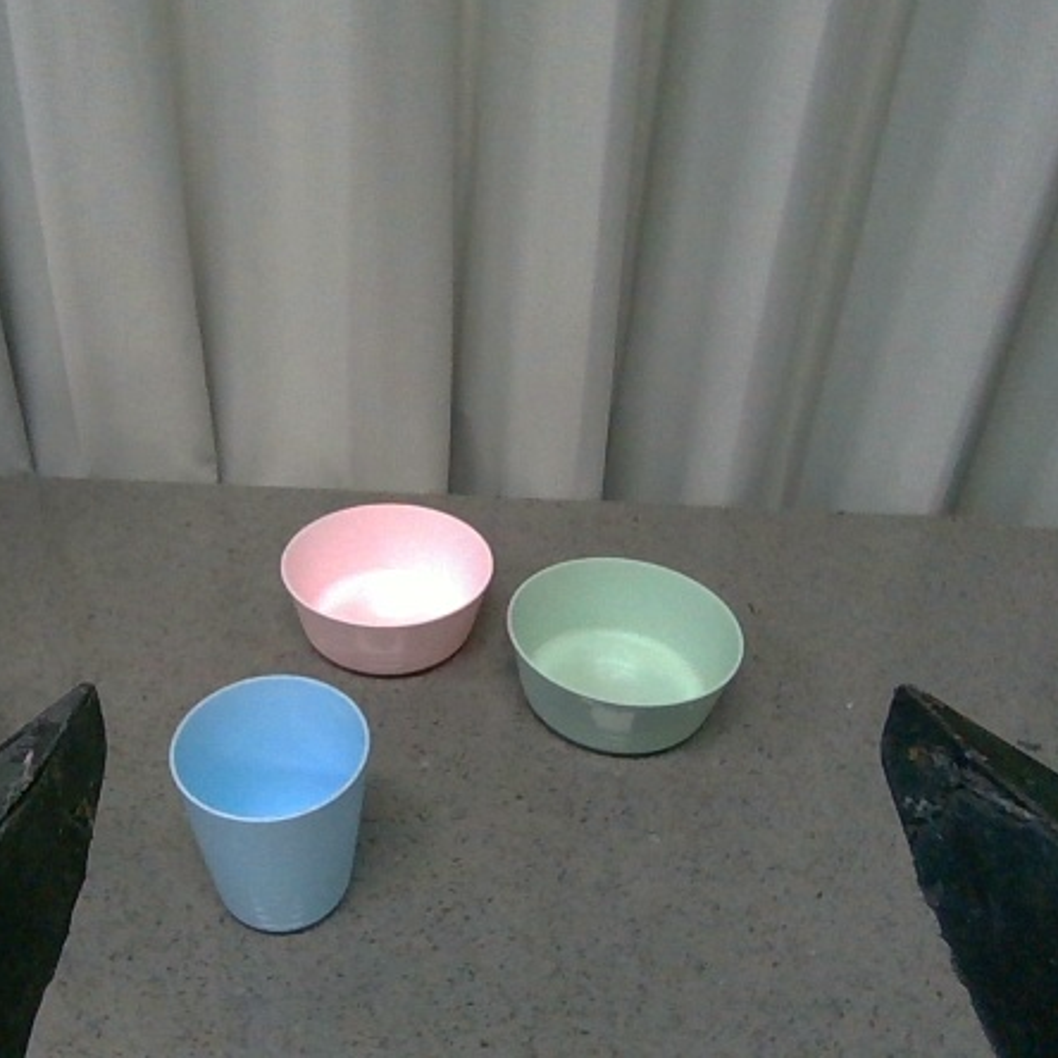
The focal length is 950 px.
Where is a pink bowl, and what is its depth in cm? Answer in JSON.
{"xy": [384, 584], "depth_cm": 58.5}
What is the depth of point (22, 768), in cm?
8.3
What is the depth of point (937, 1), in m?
0.55
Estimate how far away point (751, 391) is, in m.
0.65
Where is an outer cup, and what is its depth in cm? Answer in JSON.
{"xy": [270, 794], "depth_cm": 41.7}
